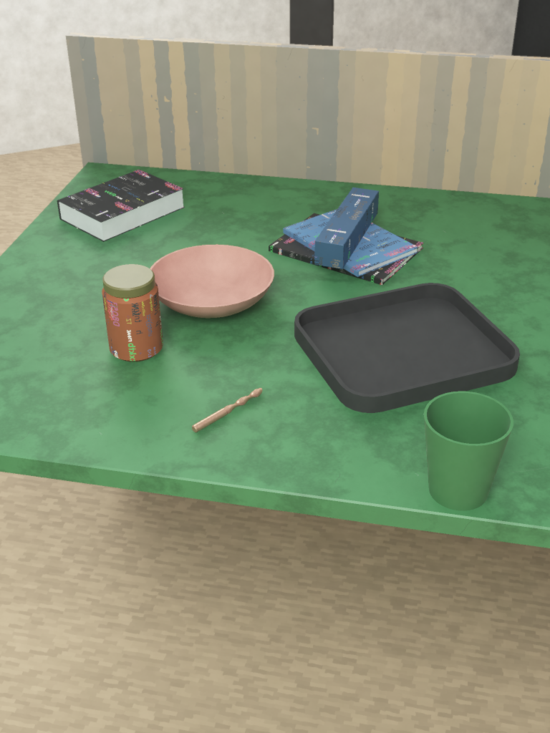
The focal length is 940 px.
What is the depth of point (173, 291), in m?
1.376
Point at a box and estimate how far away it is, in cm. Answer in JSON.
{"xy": [346, 228], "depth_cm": 142.7}
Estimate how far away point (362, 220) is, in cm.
146.3
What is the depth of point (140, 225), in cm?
157.2
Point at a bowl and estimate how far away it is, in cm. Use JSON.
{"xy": [212, 280], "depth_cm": 141.0}
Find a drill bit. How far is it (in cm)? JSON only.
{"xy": [225, 411], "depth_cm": 114.3}
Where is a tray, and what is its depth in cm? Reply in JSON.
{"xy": [404, 346], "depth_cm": 126.4}
